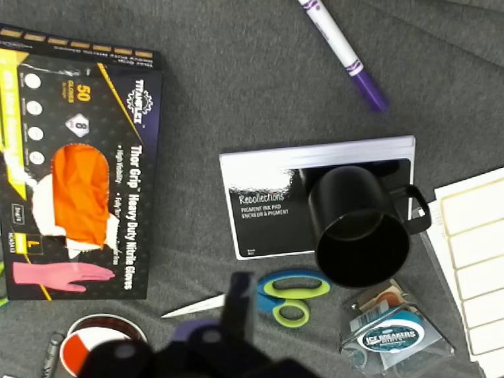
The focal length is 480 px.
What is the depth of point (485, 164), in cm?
51.4
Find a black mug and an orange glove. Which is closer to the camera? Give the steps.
Black mug: at (360, 228), depth ~ 48.7 cm
Orange glove: at (78, 164), depth ~ 40.7 cm
Depths: 40.7 < 48.7
Closer: orange glove
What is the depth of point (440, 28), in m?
0.434
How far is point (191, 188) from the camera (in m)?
0.505
